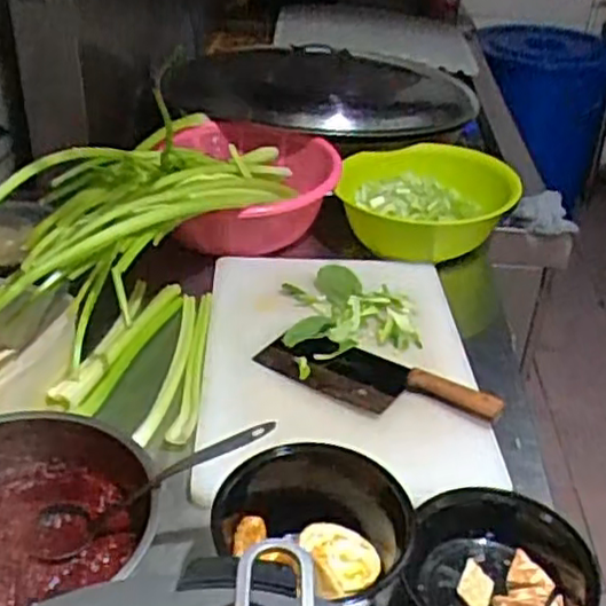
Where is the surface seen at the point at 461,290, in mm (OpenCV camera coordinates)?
(283, -23, 1384)

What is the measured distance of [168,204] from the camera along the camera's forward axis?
99.4cm

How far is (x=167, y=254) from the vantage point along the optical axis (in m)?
1.178

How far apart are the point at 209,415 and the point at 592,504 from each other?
4.614ft

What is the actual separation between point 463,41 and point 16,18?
1.796 m

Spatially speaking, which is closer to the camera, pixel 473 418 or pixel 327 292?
pixel 473 418

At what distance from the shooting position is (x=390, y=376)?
0.951 metres

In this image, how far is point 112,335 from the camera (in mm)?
941

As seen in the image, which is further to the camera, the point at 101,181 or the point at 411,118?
the point at 411,118

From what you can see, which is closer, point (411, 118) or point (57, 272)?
point (57, 272)

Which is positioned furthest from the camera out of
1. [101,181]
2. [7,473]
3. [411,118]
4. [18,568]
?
[411,118]

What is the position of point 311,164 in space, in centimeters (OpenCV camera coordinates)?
(1.4, -23.6, 132.3)

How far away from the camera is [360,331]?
1036mm

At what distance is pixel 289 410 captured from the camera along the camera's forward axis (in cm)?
90.5

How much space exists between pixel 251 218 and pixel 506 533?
597 mm

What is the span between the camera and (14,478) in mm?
761

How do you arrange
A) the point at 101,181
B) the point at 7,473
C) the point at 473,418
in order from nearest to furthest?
the point at 7,473 < the point at 473,418 < the point at 101,181

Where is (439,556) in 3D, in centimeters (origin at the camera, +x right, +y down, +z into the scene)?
(13.0, 24.2, 74.4)

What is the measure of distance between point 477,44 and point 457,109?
132.7 cm

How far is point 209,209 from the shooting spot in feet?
3.502

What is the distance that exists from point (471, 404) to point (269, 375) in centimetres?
24.7

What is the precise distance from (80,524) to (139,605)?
263mm

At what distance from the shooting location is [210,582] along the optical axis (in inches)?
19.74
